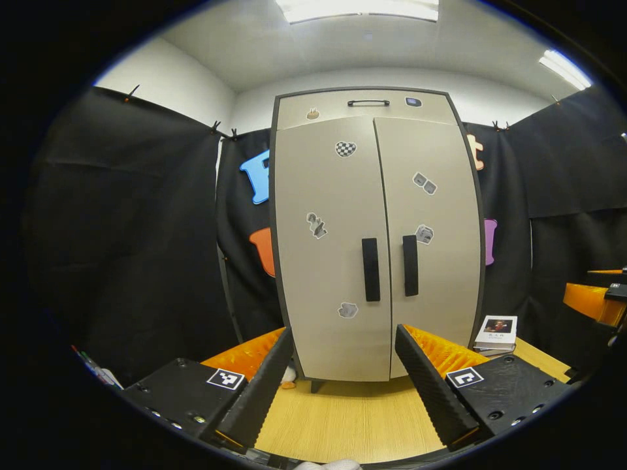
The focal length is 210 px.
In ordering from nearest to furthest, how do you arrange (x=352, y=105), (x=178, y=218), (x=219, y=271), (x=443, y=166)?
(x=443, y=166), (x=352, y=105), (x=178, y=218), (x=219, y=271)

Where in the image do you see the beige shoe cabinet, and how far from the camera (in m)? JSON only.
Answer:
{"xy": [377, 248], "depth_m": 0.404}

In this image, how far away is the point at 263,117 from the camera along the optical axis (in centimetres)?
144.6

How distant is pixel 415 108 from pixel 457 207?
33.7 centimetres

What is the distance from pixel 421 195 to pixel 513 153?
113.2 centimetres

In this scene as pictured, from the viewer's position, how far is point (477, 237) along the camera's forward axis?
0.368 meters

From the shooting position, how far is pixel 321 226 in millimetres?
430

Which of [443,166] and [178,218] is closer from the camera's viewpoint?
[443,166]

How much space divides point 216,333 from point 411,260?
41.73 inches

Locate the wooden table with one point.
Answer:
(351, 418)

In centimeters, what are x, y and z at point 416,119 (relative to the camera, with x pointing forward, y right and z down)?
(42.1, 25.4, -35.4)

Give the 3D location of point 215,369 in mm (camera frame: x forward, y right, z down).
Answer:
(75, -53, 74)

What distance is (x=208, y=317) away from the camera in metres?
0.904

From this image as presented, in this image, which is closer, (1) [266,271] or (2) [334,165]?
(2) [334,165]

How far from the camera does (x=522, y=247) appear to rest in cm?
75.0

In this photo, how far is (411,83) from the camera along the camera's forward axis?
47.16 inches

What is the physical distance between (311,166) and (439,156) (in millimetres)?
289

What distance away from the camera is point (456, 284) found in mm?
375

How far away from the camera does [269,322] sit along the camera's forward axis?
111.4 cm
